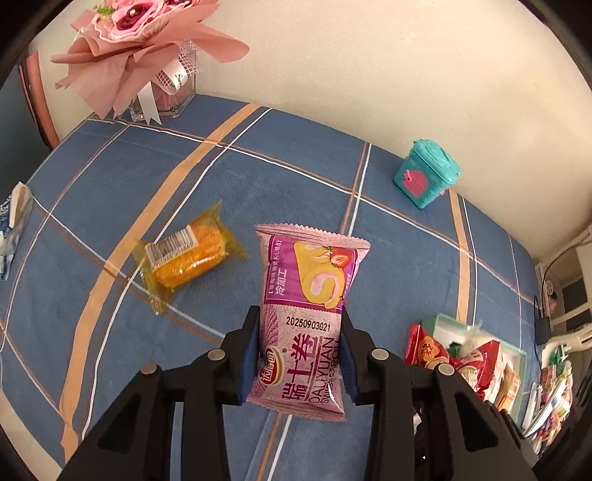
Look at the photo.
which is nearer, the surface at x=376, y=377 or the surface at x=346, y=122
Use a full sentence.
Of the two, the surface at x=376, y=377 and the surface at x=346, y=122, the one nearest the camera is the surface at x=376, y=377.
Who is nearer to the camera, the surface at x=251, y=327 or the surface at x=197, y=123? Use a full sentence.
The nearer to the camera, of the surface at x=251, y=327 and the surface at x=197, y=123, is the surface at x=251, y=327.
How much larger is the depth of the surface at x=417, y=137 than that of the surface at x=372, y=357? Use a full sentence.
The camera's distance to the surface at x=417, y=137 is greater than its distance to the surface at x=372, y=357 by 28.8 cm.
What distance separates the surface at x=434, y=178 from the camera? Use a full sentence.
The picture puts the surface at x=434, y=178 at a depth of 27.3 cm.
